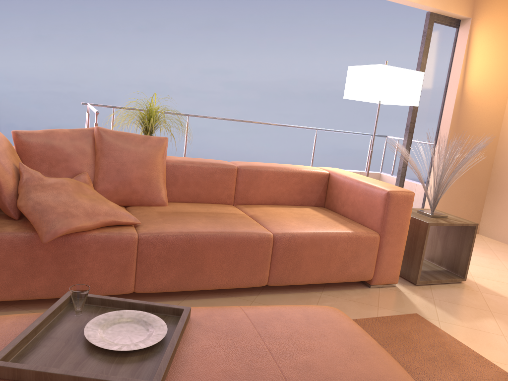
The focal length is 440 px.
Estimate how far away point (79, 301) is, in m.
1.359
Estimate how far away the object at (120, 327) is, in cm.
131.8
